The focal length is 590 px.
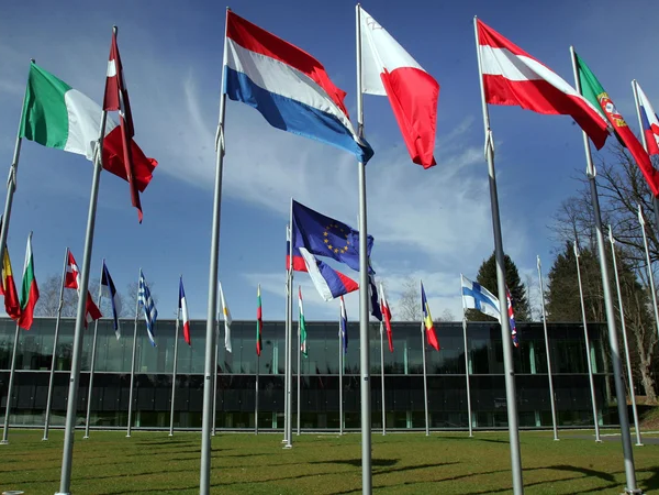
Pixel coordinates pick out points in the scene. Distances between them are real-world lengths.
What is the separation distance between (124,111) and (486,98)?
777cm

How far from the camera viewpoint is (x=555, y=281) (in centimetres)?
7613

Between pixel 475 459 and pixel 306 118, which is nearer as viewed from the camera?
pixel 306 118

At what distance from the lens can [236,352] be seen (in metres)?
47.0

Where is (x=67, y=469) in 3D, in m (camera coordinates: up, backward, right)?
(-4.36, -11.43, -5.16)

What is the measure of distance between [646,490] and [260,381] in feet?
116

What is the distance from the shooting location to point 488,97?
11978mm

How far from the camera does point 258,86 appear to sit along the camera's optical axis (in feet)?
36.5

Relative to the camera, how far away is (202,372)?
45.5 m

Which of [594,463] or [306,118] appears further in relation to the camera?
[594,463]

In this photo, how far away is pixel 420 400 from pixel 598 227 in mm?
35498

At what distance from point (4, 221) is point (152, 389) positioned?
33.9 metres

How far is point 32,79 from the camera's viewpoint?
14.0m

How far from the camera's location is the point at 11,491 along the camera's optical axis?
13224 mm

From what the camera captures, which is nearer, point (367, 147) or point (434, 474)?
point (367, 147)

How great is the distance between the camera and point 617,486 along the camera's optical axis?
14.0 metres

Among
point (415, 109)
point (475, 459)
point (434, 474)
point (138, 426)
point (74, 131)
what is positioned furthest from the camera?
point (138, 426)

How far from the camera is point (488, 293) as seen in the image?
2977 cm

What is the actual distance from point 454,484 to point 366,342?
6650 millimetres

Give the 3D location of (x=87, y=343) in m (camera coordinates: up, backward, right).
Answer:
(-8.06, -48.75, -20.31)

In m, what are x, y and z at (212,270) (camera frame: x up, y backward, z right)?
(-0.41, -10.62, -2.13)

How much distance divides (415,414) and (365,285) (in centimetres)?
3842

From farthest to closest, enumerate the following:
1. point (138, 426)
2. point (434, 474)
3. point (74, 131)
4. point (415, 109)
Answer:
point (138, 426) → point (434, 474) → point (74, 131) → point (415, 109)
